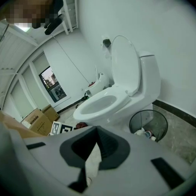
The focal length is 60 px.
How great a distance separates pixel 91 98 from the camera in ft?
1.927

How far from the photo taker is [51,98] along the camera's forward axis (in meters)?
2.155

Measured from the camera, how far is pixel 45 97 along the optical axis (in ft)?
6.345

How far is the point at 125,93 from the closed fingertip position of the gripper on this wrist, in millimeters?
321

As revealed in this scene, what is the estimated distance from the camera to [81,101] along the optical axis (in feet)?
6.762

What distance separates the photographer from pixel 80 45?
1.559 metres

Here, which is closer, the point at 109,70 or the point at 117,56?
the point at 117,56

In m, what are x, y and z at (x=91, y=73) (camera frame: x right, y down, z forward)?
(-0.232, -0.868, 1.916)

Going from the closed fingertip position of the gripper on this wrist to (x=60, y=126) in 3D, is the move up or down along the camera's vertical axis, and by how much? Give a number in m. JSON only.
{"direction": "down", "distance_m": 0.063}

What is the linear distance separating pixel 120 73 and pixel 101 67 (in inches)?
56.14

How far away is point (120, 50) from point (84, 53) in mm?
1904

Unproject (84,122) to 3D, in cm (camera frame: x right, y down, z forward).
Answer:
(-8.4, 15.2, 33.9)

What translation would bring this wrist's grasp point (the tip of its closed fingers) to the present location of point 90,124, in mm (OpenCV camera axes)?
(-38, 114, 231)

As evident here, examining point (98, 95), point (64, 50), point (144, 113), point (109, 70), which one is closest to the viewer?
point (144, 113)

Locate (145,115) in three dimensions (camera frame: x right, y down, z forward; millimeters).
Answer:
(437, 158, 437)

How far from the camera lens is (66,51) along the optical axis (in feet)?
5.078

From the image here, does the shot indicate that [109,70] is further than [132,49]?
Yes

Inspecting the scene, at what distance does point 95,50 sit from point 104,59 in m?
0.497

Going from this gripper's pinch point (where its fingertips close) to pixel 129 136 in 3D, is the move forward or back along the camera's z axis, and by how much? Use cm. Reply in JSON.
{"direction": "back", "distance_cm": 4.4}

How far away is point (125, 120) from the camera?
14.63 inches

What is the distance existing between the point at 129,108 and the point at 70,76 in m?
2.090

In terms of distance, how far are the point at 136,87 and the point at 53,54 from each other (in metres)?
2.690

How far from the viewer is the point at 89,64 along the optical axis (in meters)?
1.821

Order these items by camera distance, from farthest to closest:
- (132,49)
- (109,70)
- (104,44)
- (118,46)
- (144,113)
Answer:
(109,70) → (104,44) → (144,113) → (118,46) → (132,49)

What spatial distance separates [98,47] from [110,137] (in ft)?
5.616

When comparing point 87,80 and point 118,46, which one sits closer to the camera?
point 118,46

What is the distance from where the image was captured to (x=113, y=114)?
0.306 metres
